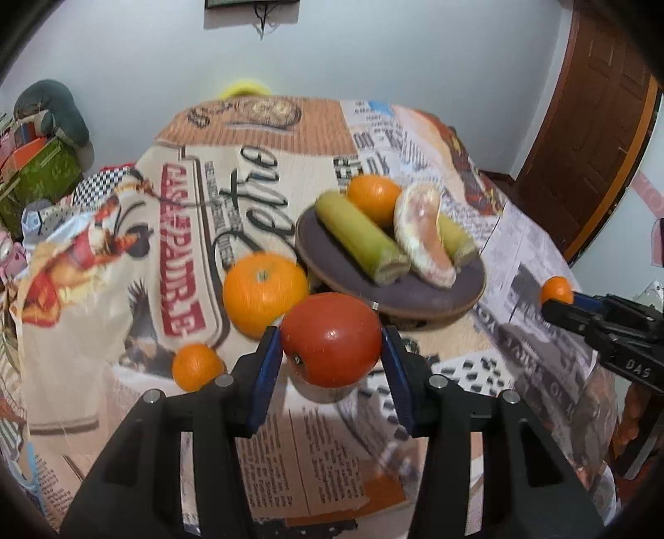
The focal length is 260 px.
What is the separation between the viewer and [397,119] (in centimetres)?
45.2

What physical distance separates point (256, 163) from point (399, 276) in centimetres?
25.9

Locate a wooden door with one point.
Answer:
(589, 137)

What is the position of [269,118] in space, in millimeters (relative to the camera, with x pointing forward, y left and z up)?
(396, 115, 269)

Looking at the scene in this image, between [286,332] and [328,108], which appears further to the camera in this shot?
[328,108]

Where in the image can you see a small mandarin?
(197, 367)

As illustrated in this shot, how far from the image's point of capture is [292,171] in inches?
13.46

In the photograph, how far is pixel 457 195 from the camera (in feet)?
1.143

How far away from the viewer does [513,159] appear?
165.7 centimetres

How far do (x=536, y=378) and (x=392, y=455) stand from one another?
16.9cm

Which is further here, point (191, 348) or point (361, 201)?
point (361, 201)

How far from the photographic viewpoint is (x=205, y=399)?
2.54 inches

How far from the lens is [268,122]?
0.388 meters

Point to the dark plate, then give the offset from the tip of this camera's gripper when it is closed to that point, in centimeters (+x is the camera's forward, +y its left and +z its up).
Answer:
(332, 265), offset (8.3, 0.0, 3.6)

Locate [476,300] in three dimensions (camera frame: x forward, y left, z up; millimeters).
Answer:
(195, -124, -29)

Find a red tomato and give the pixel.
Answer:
[331,339]

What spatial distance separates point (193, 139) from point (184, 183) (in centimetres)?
10.1

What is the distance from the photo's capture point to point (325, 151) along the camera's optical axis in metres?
0.389

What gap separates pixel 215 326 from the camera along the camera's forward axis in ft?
0.592

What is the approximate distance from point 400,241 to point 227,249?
0.162m

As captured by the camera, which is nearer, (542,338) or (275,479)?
(275,479)
